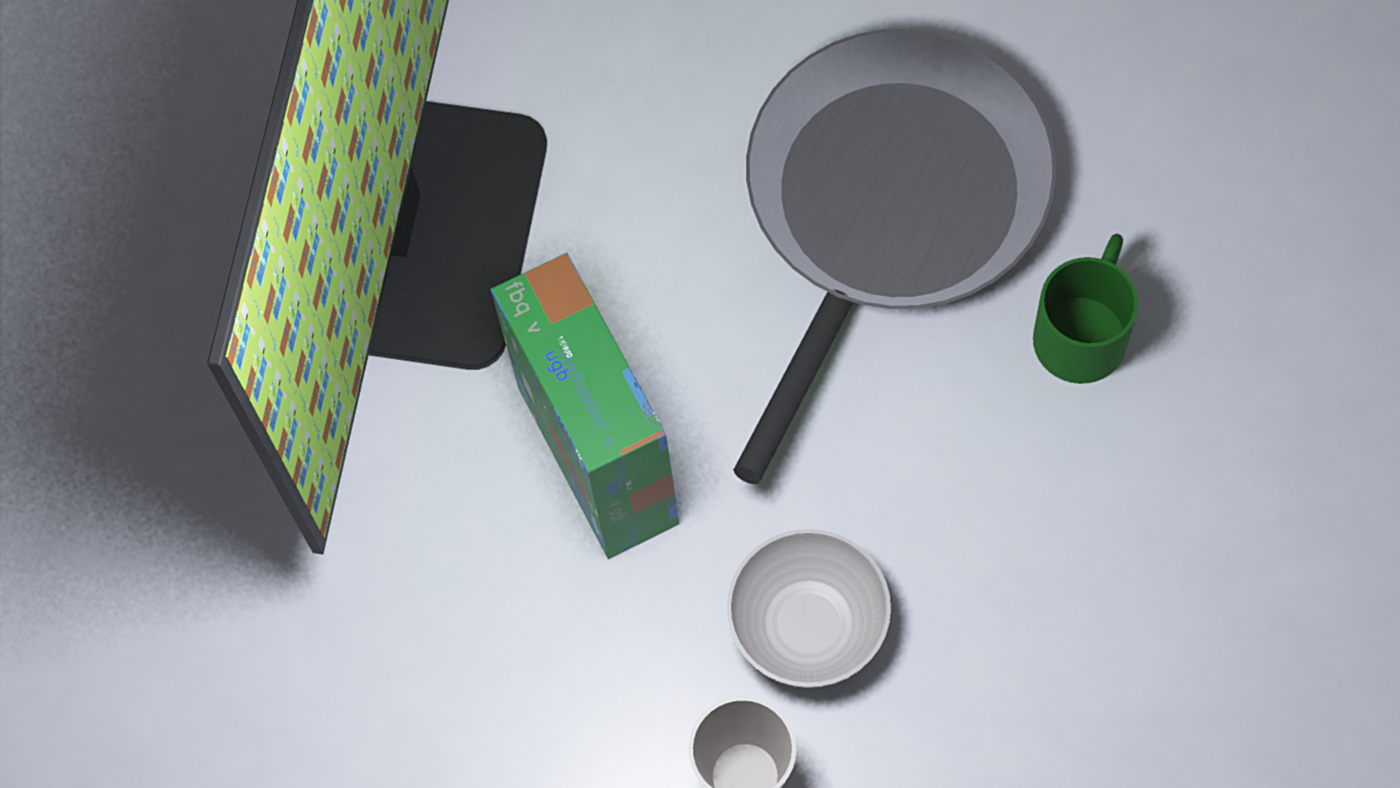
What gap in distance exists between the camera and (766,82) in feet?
7.35

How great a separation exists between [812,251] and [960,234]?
0.382 ft

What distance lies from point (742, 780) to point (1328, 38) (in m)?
0.76

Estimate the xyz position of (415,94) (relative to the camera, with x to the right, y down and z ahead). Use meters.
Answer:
(-0.213, -0.224, 2.087)

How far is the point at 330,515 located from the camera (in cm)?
201.0

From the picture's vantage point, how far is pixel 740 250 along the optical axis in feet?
7.19

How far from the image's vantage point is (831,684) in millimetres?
2026

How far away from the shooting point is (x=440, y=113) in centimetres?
223.2

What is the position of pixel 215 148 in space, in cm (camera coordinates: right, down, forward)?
(-38.9, -19.7, 224.0)

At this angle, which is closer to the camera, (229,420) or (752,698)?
(752,698)

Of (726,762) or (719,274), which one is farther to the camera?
(719,274)

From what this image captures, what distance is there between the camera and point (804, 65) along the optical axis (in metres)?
2.20

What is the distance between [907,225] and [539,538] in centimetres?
38.0

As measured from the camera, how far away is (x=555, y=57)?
225.7 cm

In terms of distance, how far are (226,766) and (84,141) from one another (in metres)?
0.53

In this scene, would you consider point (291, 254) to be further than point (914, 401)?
No

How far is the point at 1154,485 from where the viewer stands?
6.918ft
